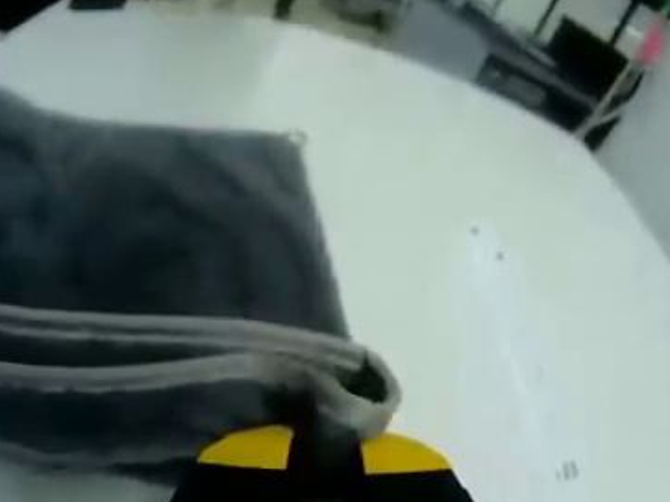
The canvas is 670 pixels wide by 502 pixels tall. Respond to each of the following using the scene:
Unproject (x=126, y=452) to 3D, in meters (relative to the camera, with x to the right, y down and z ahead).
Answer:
(-0.074, 0.074, 0.114)

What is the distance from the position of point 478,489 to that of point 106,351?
0.678 feet

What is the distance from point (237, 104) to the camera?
362mm

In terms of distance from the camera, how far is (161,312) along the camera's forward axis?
0.596 ft

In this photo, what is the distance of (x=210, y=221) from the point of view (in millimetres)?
233

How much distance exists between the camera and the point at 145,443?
0.113m

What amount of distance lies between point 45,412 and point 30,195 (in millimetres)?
151

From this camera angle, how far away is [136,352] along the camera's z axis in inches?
4.57

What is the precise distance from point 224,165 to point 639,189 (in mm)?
2606

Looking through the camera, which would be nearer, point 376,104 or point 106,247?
point 106,247

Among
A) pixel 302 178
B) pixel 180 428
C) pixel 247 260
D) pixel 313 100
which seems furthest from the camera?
pixel 313 100

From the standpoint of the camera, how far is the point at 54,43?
0.345 meters

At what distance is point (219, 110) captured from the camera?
0.345 metres

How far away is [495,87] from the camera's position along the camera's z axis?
2.000m

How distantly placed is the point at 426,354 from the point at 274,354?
152mm

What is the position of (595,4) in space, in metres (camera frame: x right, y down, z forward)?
(2.611, -2.399, 2.665)

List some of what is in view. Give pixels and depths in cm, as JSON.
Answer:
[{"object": "white table", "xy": [493, 251], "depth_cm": 34.7}]

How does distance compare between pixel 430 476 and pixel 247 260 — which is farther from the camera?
pixel 247 260
